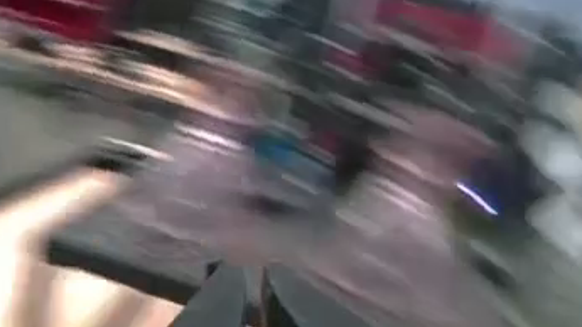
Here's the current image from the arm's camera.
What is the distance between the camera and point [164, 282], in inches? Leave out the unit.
9.2
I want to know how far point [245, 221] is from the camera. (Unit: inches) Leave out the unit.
12.6
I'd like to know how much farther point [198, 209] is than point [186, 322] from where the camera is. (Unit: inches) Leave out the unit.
9.3
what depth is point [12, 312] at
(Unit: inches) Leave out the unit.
15.0
